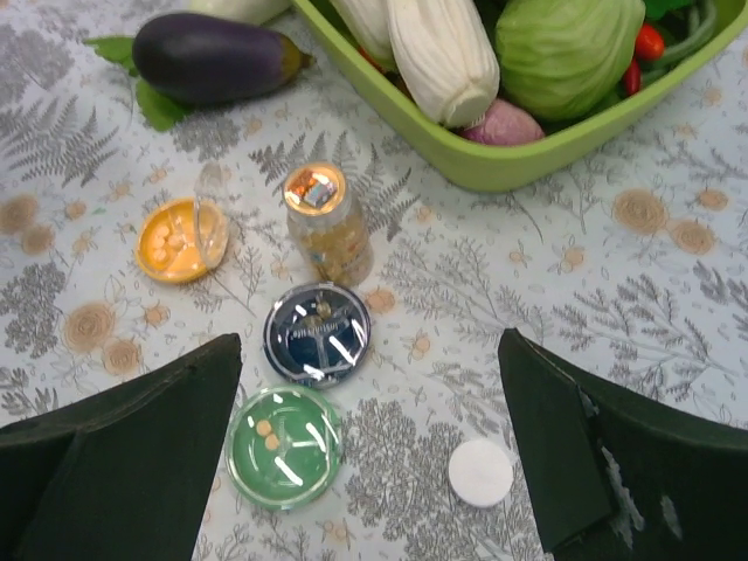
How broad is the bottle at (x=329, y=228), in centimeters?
5 cm
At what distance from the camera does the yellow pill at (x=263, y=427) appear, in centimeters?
30 cm
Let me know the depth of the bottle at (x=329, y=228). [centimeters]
27 cm
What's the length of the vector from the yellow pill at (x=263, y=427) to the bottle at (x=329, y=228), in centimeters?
14 cm
